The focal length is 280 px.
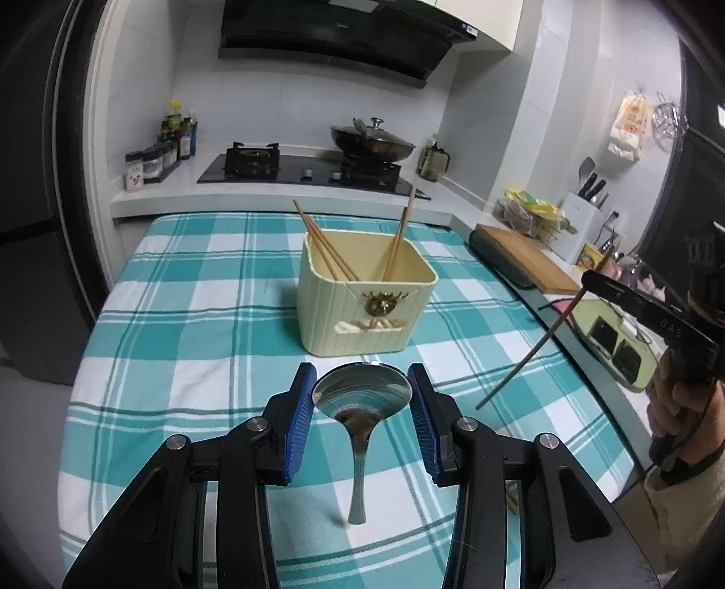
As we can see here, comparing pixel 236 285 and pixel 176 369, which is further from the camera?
pixel 236 285

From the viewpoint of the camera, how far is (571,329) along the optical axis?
0.462 meters

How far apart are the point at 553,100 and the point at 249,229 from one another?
1.225 m

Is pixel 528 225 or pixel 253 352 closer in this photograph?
pixel 253 352

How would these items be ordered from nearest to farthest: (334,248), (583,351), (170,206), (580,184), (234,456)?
(234,456), (334,248), (583,351), (170,206), (580,184)

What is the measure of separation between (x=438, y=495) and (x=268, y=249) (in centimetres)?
51.9

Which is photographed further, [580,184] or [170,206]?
[580,184]

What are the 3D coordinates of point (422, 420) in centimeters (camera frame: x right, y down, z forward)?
(2.1, 4.2, 8.9)

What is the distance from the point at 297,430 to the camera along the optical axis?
8.3 cm

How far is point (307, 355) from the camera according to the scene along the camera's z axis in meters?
0.367

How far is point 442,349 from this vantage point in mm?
431

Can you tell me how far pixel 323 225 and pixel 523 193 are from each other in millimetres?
748

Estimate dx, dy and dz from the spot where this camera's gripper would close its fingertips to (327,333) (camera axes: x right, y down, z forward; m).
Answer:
(-0.040, 0.006, 0.210)

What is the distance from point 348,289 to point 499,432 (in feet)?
0.926

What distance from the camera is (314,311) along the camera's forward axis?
0.326 meters

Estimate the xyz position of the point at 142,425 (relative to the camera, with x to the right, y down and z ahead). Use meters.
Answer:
(-0.244, 0.141, 0.219)

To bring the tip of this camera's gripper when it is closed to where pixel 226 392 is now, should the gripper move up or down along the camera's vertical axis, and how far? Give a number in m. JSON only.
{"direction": "down", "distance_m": 0.074}

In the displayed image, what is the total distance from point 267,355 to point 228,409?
3.69 inches

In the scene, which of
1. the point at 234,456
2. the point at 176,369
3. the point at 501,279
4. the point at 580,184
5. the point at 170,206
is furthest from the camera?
the point at 580,184

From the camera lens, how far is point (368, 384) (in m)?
0.105

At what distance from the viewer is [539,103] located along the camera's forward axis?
71.4 cm

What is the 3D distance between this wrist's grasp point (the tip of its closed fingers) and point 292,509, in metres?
0.194

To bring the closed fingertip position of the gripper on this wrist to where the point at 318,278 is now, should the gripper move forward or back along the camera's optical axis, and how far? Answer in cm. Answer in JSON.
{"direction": "forward", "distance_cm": 16.6}

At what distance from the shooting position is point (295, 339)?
38.3 cm

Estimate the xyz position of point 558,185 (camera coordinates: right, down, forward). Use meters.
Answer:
(0.771, -0.447, 0.821)

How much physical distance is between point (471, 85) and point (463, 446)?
1415 millimetres

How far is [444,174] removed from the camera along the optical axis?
1.202 m
